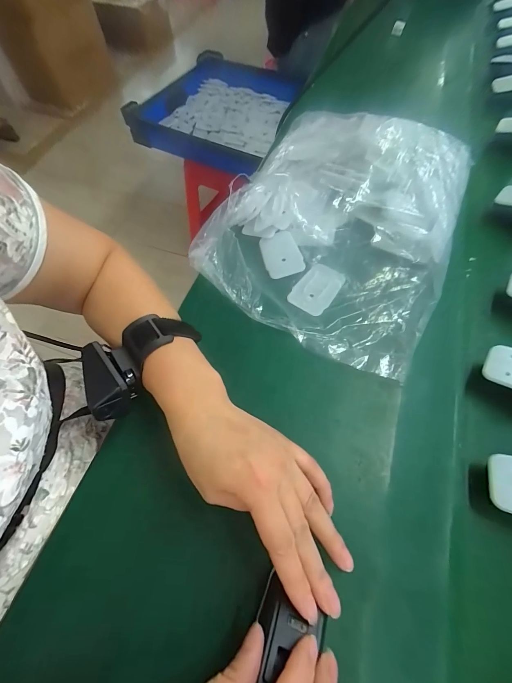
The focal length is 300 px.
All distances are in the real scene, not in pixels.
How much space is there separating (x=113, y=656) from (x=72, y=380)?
24.7 cm

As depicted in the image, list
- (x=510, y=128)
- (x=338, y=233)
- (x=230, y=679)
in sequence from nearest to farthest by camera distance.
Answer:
(x=230, y=679)
(x=338, y=233)
(x=510, y=128)

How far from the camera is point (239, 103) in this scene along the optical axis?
953mm

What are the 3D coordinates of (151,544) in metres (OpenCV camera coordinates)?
(-0.087, 0.169, 0.246)

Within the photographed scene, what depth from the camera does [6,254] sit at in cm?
18.1

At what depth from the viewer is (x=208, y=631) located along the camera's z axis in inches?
8.18

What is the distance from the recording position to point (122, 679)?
0.20 meters

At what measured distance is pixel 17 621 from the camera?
222 millimetres

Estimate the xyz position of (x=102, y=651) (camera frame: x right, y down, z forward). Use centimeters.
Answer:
(-10.8, 21.8, 20.9)

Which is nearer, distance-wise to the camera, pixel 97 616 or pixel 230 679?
pixel 230 679

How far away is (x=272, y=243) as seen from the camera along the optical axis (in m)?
0.37

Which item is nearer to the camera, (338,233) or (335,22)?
(338,233)

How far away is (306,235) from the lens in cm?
36.8

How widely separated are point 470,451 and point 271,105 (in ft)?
3.42

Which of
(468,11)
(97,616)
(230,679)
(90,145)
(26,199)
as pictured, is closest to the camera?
(230,679)

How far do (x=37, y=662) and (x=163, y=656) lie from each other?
91 millimetres

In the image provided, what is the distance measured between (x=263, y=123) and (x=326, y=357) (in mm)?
916

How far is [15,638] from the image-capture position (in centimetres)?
21.7

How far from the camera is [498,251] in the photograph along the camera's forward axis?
372 millimetres

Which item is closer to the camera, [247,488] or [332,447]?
[247,488]

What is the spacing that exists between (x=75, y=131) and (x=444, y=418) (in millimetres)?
2270

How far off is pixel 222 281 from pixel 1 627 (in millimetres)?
335

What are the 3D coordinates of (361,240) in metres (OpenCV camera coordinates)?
(0.128, -0.123, 0.360)
